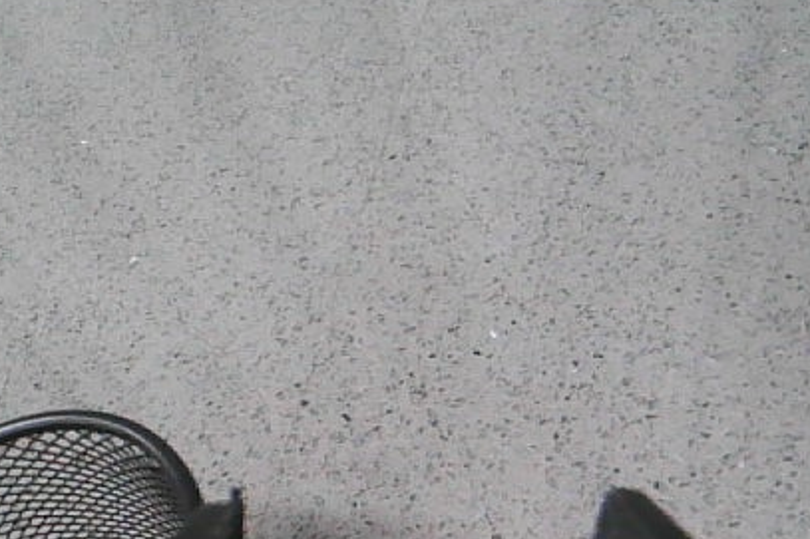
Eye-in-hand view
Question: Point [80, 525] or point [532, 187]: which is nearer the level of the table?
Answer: point [532, 187]

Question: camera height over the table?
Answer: 26.1 centimeters

